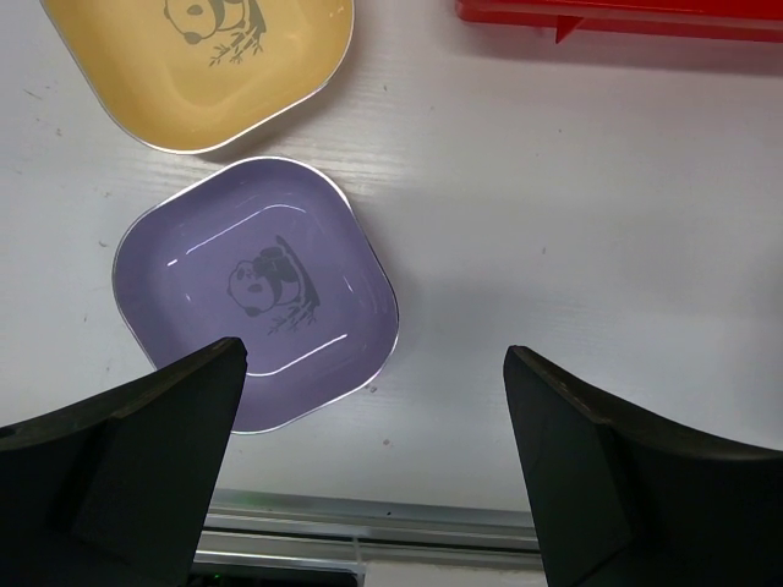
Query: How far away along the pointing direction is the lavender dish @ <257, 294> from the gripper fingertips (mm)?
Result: 111 millimeters
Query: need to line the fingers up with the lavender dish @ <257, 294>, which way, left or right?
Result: left
